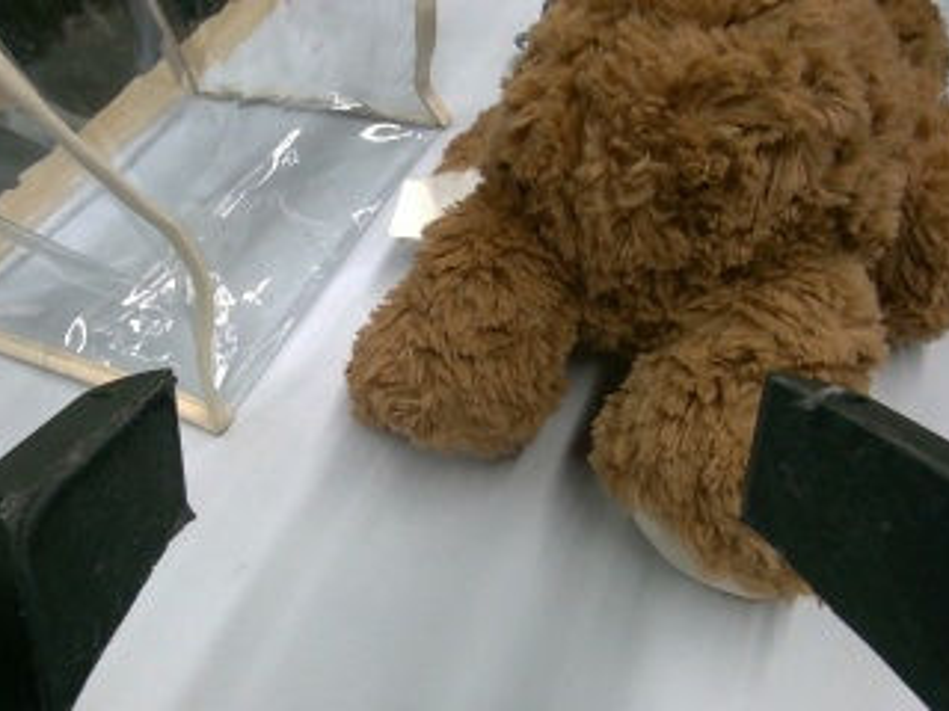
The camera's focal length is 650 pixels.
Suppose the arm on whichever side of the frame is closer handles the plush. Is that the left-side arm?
no

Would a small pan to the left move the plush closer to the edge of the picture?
yes

